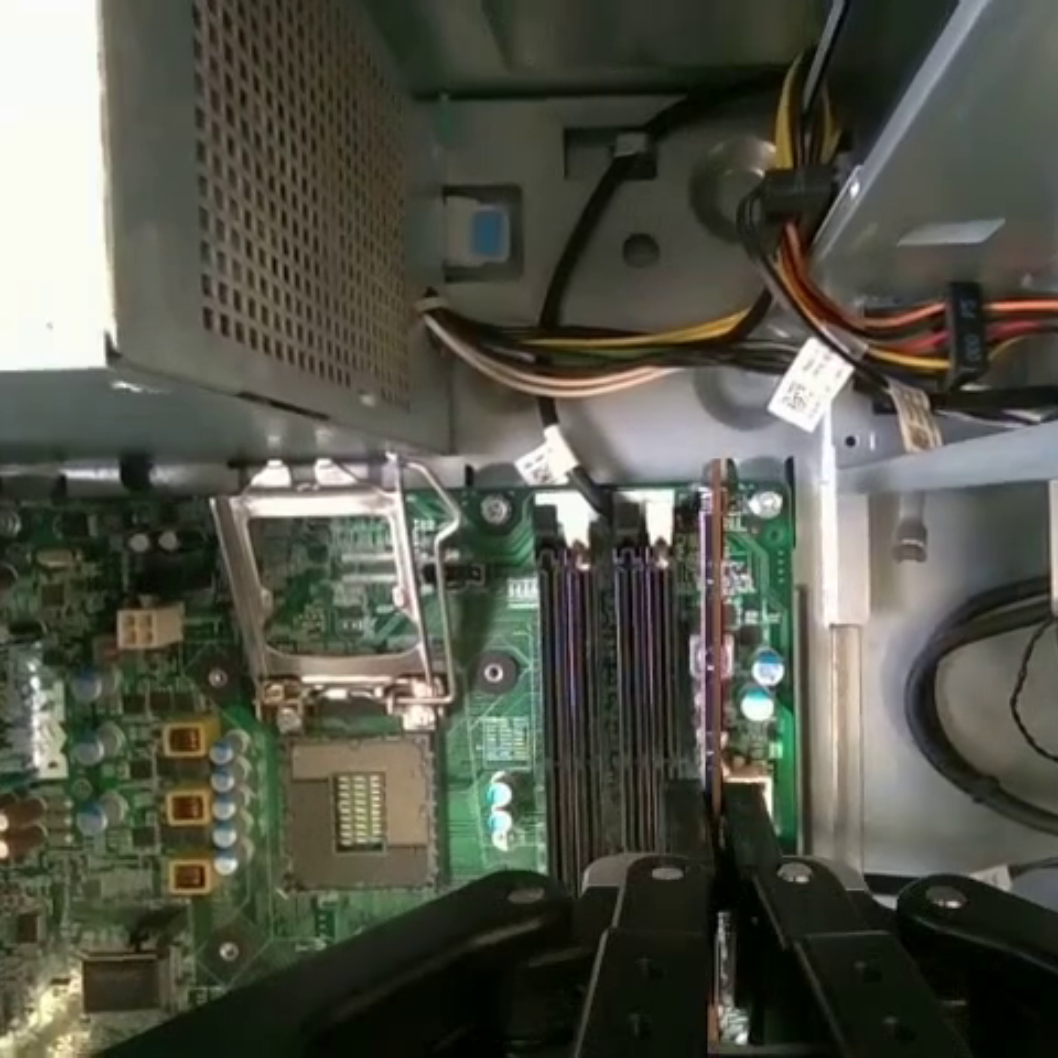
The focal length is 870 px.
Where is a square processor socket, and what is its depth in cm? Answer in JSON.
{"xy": [355, 794], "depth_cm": 23.3}
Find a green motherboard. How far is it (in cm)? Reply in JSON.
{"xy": [179, 843], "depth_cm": 23.3}
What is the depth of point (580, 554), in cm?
22.3
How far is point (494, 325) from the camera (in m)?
0.24
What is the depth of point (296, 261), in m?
0.14
